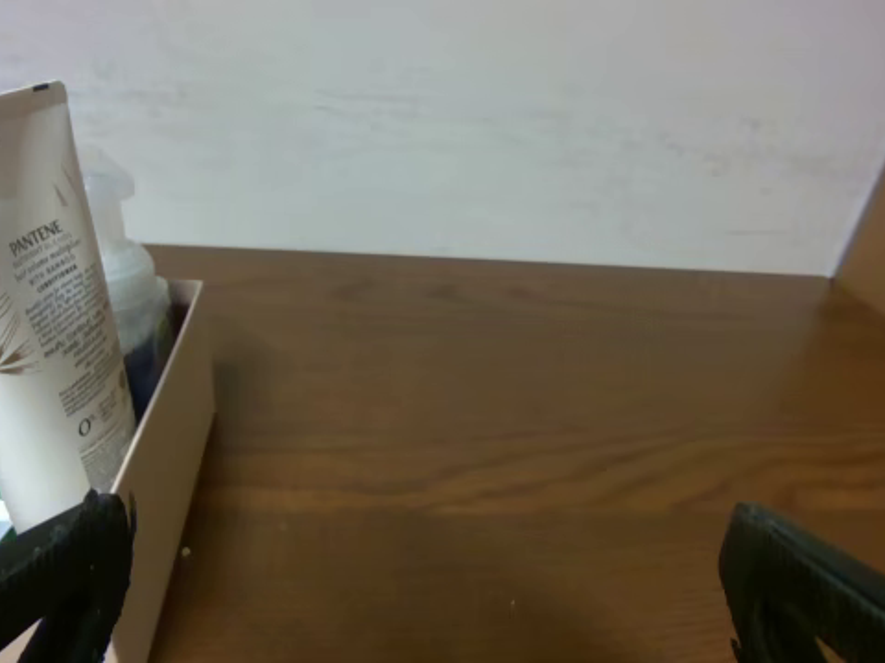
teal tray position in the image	no teal tray in this image
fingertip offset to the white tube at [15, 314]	left by 120 millimetres; up by 3 millimetres; forward by 87 millimetres
